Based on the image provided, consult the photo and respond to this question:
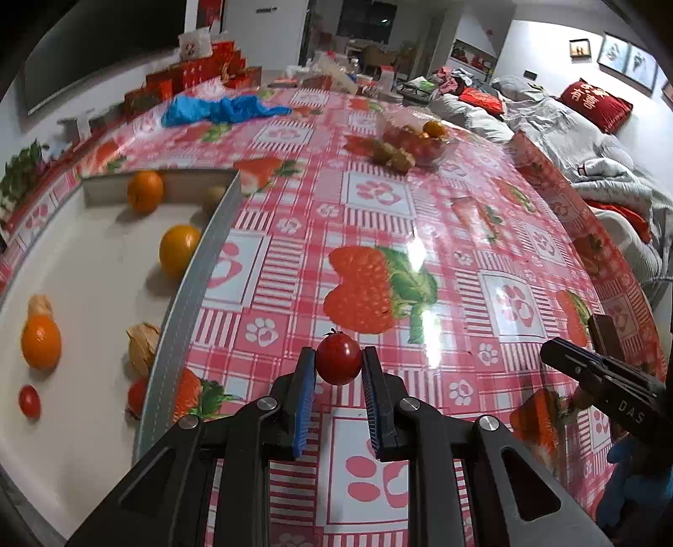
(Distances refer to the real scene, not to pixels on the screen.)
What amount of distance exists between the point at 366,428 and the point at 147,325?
0.131 metres

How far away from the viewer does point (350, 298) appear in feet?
0.570

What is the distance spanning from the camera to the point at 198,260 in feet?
0.445

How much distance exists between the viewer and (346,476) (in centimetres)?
10.9

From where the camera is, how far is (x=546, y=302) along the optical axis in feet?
0.688

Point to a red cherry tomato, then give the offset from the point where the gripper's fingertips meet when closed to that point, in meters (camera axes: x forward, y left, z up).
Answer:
(338, 364), offset (-0.020, 0.000, 0.001)

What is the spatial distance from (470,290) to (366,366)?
141mm

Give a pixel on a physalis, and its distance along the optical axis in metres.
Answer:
[143, 347], 0.102 metres

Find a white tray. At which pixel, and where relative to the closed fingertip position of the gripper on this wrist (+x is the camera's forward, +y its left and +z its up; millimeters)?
(198, 273), offset (8, 83, 43)

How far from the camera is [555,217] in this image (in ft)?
1.143

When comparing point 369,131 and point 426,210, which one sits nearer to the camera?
point 426,210

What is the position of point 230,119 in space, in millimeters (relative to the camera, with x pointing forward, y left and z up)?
(327, 175, 272)

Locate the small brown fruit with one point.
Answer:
(579, 401)

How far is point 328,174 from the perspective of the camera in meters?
0.262

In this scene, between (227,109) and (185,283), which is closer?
(185,283)

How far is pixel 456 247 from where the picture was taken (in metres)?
0.228

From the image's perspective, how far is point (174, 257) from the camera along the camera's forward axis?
0.135 meters

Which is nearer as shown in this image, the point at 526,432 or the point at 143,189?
the point at 526,432

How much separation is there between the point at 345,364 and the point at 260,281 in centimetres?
8.9

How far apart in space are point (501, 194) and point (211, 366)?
1.420 feet

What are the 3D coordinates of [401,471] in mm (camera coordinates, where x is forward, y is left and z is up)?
(113, -34, -100)
